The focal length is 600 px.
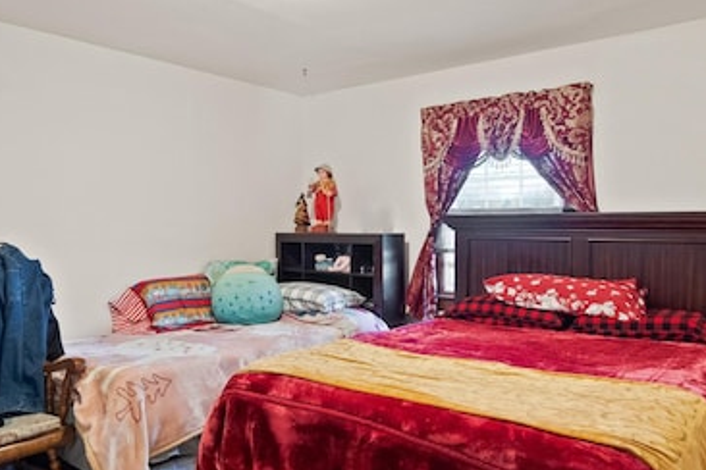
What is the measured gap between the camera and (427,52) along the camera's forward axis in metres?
3.93

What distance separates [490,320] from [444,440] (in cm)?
184

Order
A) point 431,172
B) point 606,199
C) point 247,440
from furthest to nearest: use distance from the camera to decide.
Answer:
1. point 431,172
2. point 606,199
3. point 247,440

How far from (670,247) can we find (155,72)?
134 inches

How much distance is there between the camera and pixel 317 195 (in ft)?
16.0

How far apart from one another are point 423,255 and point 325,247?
35.3 inches

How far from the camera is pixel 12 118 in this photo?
3.38 meters

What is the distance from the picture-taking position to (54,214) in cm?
357

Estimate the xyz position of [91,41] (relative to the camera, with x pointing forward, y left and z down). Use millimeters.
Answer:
(3664, 1613, -1195)

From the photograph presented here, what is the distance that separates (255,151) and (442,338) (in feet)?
8.13

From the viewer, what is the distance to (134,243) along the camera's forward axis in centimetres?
397

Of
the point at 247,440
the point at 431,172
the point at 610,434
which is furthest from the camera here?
the point at 431,172

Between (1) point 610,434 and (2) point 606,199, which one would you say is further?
(2) point 606,199

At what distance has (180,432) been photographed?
9.48 ft

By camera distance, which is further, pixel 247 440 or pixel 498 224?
pixel 498 224

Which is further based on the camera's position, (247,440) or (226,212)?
(226,212)

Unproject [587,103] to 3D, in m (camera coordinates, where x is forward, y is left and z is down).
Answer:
(3.68, -1.42, -0.80)

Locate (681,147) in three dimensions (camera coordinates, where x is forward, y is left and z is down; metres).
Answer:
(3.40, -1.84, -0.49)

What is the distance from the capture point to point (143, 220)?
4.03 meters

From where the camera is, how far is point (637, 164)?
3.55 meters

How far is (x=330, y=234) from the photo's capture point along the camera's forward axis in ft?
15.2

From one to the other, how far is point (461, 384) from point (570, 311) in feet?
4.59

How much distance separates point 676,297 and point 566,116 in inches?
49.1
